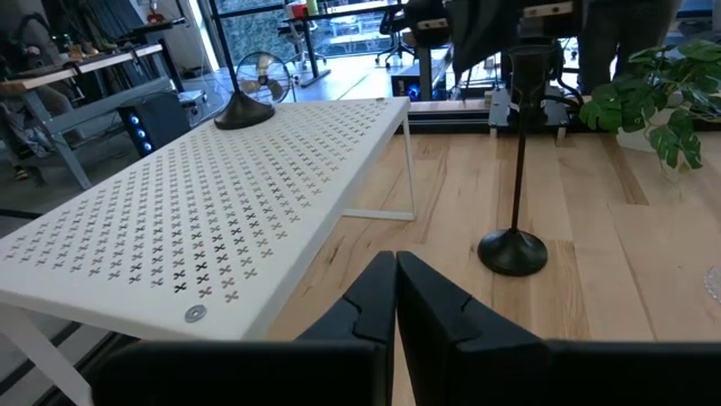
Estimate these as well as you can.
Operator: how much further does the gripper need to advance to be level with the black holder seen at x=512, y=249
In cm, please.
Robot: 24.6 cm
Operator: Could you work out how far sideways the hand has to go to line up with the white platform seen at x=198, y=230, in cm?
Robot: 11.5 cm to the left
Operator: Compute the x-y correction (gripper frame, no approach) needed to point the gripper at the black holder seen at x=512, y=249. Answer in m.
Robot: 0.145 m to the right, then 0.117 m down
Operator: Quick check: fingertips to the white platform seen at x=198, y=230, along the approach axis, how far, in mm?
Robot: 115 mm
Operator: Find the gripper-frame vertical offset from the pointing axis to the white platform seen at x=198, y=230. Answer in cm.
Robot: 3.8 cm down
